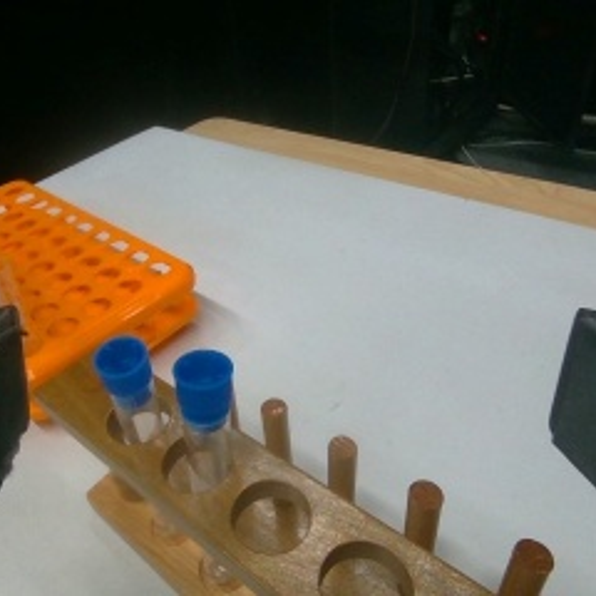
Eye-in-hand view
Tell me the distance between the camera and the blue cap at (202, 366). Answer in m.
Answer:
0.148 meters
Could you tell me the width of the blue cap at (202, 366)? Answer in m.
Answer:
0.014 meters
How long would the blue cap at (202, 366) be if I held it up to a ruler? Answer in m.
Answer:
0.021 meters
